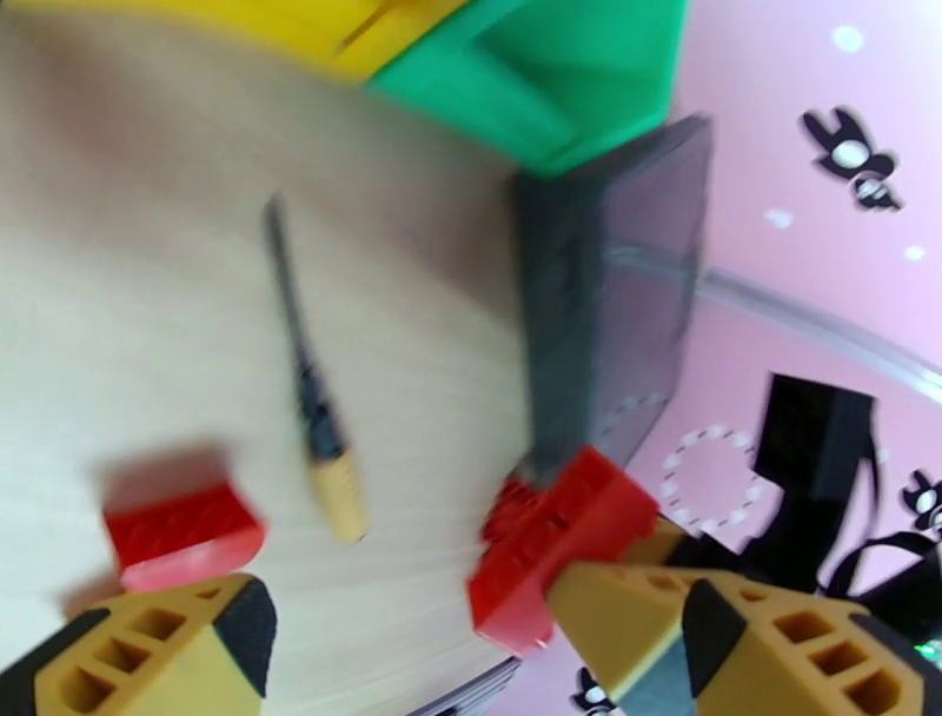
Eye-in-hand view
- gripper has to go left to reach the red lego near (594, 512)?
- No.
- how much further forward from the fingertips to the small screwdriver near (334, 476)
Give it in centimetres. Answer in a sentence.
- In the pointing direction, the distance still to close between the jaws and the small screwdriver near (334, 476) is 10.3 cm.
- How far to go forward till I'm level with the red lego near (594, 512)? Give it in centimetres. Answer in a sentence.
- Along where the gripper points, the separation between its tips and the red lego near (594, 512) is 3.8 cm.
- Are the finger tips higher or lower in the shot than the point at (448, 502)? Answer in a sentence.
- In the shot, the finger tips appear lower than the point at (448, 502).
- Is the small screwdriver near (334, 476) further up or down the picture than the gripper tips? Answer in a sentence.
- The small screwdriver near (334, 476) is further up in the picture.
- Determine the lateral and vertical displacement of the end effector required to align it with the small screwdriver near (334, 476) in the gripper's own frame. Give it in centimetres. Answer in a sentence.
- It's 6.2 cm left and 5.2 cm down in the gripper's frame.
